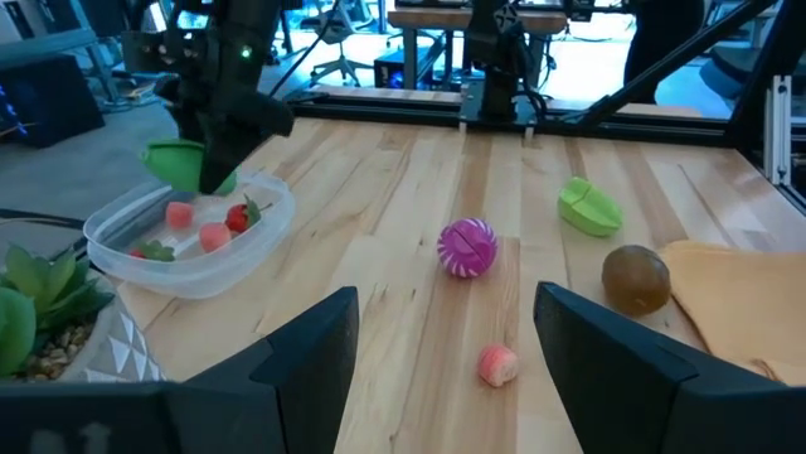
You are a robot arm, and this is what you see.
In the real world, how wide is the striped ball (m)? 0.054 meters or so.
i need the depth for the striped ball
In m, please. Its depth is about 0.367 meters.
